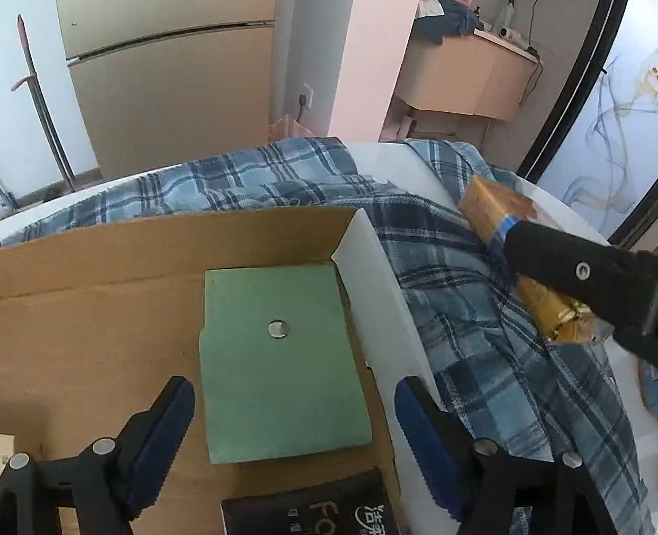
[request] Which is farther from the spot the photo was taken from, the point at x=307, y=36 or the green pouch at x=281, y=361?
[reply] The point at x=307, y=36 sits farther back.
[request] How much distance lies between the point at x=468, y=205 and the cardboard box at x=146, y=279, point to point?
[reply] Around 169 mm.
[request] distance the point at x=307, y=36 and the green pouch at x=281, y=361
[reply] Best guess: 1278 mm.
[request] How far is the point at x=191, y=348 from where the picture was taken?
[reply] It's 139 mm away.
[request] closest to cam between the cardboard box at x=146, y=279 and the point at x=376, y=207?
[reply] The cardboard box at x=146, y=279 sits closer.
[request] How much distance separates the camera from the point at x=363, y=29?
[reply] I'd estimate 820 mm.
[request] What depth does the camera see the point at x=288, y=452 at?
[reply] The point at x=288, y=452 sits about 116 mm away.
